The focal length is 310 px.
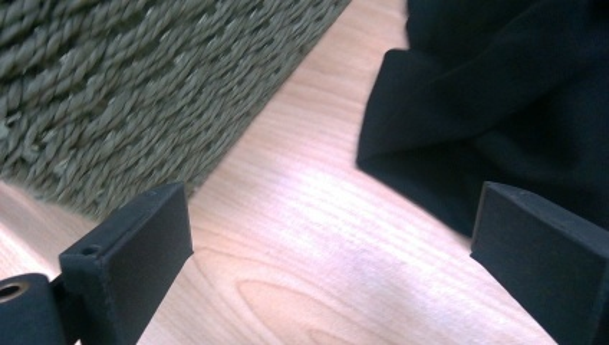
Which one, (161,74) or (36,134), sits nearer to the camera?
(36,134)

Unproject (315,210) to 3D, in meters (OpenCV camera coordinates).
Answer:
(0.006, 0.020, 0.160)

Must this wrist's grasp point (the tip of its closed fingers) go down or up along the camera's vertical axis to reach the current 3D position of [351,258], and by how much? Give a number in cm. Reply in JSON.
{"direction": "down", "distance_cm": 3.5}

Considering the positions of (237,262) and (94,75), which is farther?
(237,262)

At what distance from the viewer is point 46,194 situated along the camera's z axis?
0.097 m

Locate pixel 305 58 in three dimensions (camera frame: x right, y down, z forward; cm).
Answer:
(0.1, -7.4, 20.2)

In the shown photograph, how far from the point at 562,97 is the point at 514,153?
0.94 inches

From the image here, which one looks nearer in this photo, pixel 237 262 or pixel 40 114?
pixel 40 114

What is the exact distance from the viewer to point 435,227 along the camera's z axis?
0.504 ft

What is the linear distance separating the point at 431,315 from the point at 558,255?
0.087m

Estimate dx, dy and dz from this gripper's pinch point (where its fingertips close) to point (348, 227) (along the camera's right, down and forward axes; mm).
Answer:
(13, 21, 43)

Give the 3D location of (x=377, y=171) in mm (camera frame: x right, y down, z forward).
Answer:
(39, 0, 166)

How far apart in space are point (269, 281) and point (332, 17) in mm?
171

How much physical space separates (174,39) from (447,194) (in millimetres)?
138

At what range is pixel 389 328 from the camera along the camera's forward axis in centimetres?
13.6

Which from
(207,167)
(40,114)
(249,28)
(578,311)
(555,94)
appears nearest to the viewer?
(578,311)

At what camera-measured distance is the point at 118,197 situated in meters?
0.123

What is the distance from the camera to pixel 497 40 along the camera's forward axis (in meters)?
0.119

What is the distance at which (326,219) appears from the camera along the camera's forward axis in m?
0.158

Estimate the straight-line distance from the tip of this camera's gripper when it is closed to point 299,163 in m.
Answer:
0.061

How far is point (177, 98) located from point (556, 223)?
127 millimetres

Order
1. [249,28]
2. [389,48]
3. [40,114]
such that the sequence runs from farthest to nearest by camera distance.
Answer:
[389,48]
[249,28]
[40,114]

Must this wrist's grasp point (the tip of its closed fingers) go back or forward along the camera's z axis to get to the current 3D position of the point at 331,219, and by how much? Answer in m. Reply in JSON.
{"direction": "forward", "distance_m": 0.045}

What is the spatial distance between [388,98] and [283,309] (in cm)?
12.1

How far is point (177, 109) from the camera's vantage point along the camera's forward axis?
0.423ft

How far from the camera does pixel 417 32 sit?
0.196m

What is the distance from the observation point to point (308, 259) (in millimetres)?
150
